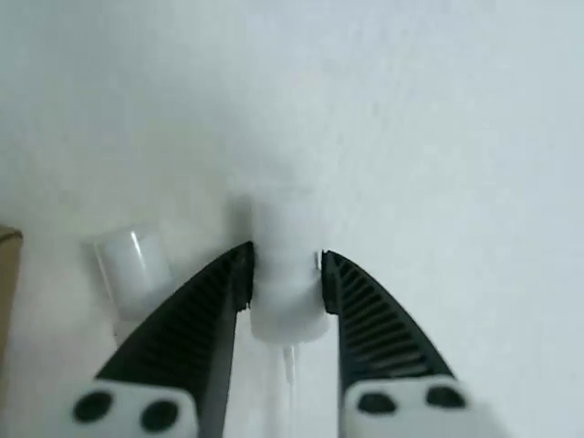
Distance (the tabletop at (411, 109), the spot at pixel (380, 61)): 2.3 centimeters.
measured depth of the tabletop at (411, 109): 16.7 centimeters.
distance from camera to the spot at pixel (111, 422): 7.2 centimeters.
